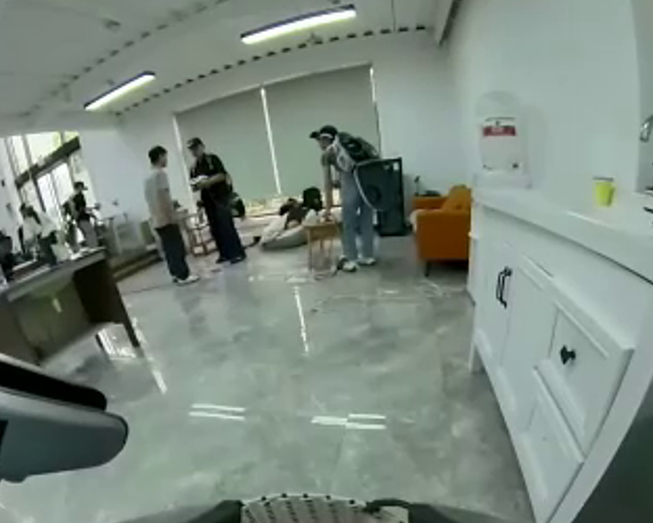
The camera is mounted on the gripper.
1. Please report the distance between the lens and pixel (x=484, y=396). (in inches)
45.7 in.
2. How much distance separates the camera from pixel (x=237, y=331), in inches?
83.1 in.
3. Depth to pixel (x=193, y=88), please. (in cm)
503.6 cm.
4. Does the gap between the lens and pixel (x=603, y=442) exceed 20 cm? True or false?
True.
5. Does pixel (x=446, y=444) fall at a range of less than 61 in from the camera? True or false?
True.
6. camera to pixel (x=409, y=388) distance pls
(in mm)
1288 mm.
